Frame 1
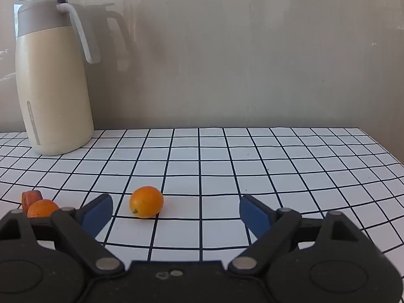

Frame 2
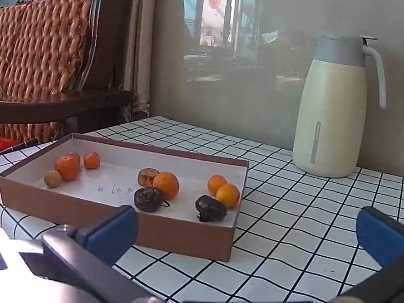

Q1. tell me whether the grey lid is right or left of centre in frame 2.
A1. right

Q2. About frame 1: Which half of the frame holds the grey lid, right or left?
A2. left

